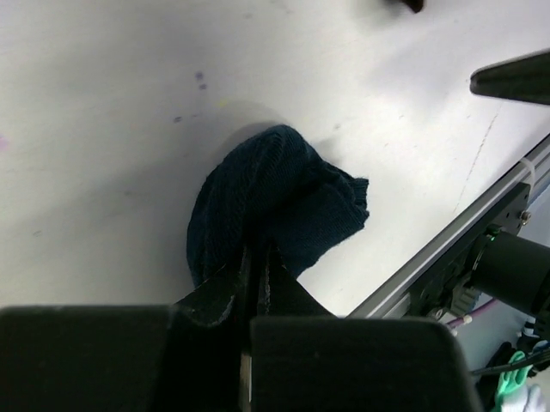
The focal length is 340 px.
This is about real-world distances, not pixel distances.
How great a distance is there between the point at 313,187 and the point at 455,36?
0.144 meters

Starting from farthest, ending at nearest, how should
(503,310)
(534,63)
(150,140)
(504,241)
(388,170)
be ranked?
(503,310)
(504,241)
(388,170)
(150,140)
(534,63)

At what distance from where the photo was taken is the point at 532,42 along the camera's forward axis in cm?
27.2

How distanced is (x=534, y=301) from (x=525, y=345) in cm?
52.6

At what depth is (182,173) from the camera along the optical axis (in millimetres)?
127

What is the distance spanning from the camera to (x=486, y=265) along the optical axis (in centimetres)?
30.3

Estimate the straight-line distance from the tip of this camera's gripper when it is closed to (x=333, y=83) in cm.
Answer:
8.4

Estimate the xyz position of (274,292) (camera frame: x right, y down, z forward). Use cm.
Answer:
(0.0, 2.2, 8.8)

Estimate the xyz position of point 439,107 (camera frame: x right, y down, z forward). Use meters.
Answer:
(0.109, -0.066, 0.220)

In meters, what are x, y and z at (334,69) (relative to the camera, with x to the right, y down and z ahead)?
(0.028, -0.064, 0.155)

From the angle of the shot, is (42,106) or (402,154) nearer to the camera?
(42,106)

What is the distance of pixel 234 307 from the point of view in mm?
77

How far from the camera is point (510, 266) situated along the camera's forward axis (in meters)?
0.290

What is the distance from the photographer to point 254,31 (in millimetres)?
125

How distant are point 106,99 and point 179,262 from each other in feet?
0.224

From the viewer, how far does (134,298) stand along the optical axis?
133mm

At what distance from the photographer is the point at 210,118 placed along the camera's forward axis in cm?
12.7

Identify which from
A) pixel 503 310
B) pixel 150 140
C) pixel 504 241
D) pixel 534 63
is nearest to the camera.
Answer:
pixel 534 63

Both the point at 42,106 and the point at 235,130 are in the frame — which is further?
the point at 235,130

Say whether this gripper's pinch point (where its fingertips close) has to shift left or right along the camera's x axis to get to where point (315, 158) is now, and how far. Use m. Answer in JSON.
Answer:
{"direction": "right", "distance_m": 0.025}

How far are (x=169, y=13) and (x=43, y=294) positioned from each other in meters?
0.102

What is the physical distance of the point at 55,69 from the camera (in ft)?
0.307

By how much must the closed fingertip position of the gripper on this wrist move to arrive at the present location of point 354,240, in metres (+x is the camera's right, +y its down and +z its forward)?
(0.057, 0.003, 0.062)

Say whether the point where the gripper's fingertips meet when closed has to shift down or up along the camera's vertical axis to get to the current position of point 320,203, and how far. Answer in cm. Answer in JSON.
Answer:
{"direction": "up", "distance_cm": 2.0}

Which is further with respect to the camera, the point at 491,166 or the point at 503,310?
the point at 503,310

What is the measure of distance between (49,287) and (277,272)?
0.077m

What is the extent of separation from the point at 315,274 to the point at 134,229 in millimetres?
112
